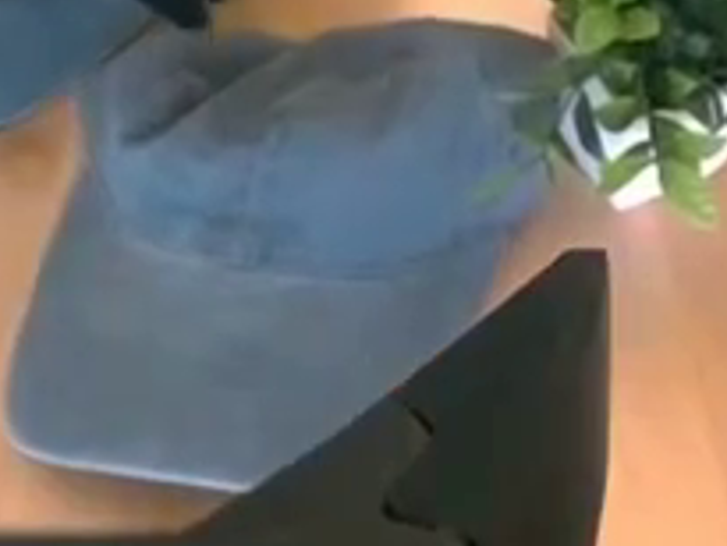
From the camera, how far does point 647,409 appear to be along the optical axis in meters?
0.43

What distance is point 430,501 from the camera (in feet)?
0.22

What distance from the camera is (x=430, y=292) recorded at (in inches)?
17.45

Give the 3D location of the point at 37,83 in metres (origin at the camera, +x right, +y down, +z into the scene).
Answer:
(-0.134, -0.082, 0.534)

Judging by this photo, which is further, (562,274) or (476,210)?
(476,210)

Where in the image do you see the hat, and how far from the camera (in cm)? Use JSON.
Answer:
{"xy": [352, 140], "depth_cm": 42.3}

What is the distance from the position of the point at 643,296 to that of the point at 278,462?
15.2 cm

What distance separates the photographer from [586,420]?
87mm

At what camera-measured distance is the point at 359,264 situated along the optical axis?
44.1 cm

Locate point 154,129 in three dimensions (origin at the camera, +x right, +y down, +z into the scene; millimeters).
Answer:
(-72, -53, 445)

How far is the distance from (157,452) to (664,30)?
223 mm

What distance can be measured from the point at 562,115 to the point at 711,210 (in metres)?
0.06

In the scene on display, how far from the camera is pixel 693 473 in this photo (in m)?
0.41

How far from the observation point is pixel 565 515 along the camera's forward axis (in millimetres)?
83

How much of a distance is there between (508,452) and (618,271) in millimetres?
405

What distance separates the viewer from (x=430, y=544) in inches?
2.41

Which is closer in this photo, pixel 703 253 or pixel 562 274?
pixel 562 274
